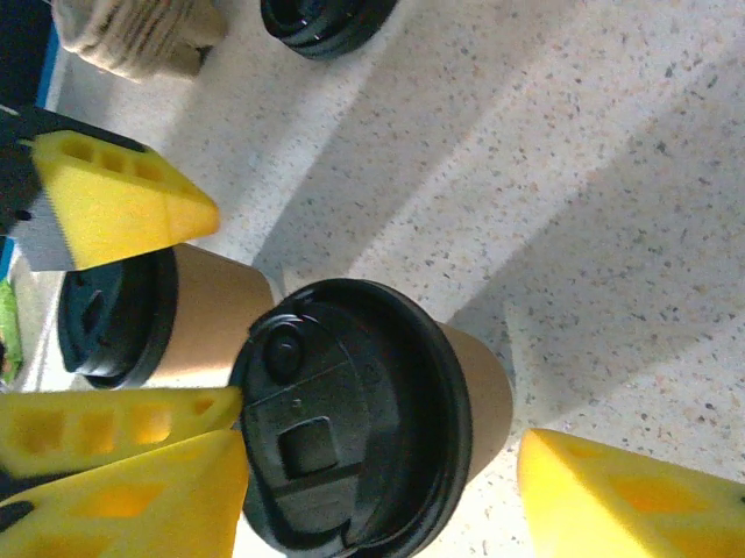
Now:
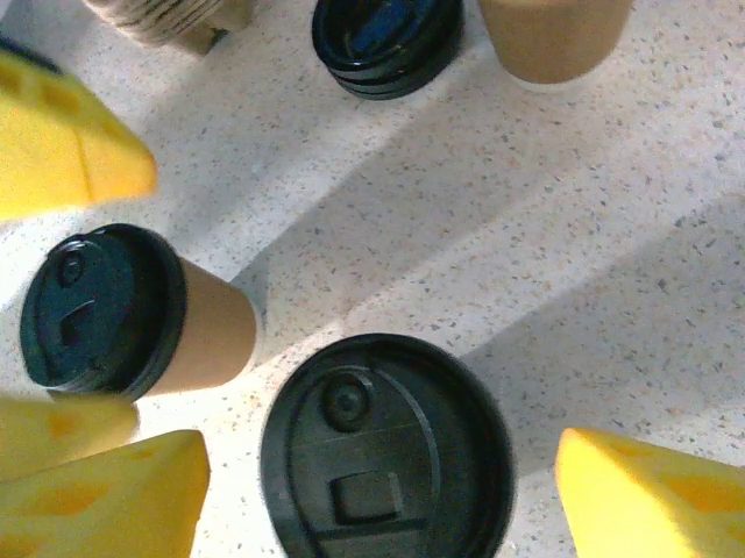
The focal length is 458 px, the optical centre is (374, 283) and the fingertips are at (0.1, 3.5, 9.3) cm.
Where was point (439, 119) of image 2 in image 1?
[399, 55]
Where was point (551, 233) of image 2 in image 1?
[528, 129]
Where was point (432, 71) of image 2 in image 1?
[382, 9]
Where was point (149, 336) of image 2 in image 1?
[147, 316]
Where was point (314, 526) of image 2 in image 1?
[269, 483]
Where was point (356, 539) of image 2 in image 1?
[304, 492]
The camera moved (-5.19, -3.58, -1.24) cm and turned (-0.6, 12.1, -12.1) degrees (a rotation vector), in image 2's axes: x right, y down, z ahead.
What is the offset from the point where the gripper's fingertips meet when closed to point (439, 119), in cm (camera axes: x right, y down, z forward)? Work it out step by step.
Same point in image 1: (399, 55)
Lens distortion: small
Without the rotation = (399, 55) rotated by (0.6, -12.1, 12.1) degrees = (351, 49)
Parallax in x = 351 - 439 = -88 px
Pixels from centre = 351 - 374 = -23 px
Depth = (focal length * move right - pixels from centre * move ahead) / parallax = (458 * (-5.19) - (-23) * (-1.24)) / (-88) = (-2377.02 - 28.52) / (-88) = -2405.54 / (-88) = 27.3 cm
Right of the camera = (x - centre x) * depth / focal length = (439 - 374) * 27.3 / 458 = 3.9 cm
Down from the camera = (y - centre y) * depth / focal length = (119 - 283) * 27.3 / 458 = -9.8 cm
From the fingertips = (right, down, depth) - fingertips = (3.9, -9.8, 27.3) - (0.1, 3.5, 9.3) = (3.8, -13.3, 18.0) cm
Is that point where the fingertips would close? no
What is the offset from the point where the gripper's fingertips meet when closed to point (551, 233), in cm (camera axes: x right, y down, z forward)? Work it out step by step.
Same point in image 1: (528, 129)
Lens distortion: small
Without the rotation = (528, 129) rotated by (0.6, -12.1, 12.1) degrees = (454, 156)
Parallax in x = 454 - 551 = -97 px
Pixels from centre = 454 - 374 = 80 px
Depth = (focal length * move right - pixels from centre * move ahead) / parallax = (458 * (-5.19) - 80 * (-1.24)) / (-97) = (-2377.02 - (-99.2)) / (-97) = -2277.82 / (-97) = 23.5 cm
Right of the camera = (x - centre x) * depth / focal length = (551 - 374) * 23.5 / 458 = 9.1 cm
Down from the camera = (y - centre y) * depth / focal length = (233 - 283) * 23.5 / 458 = -2.6 cm
From the fingertips = (right, down, depth) - fingertips = (9.1, -2.6, 23.5) - (0.1, 3.5, 9.3) = (9.0, -6.1, 14.2) cm
Is that point where the fingertips would close? no
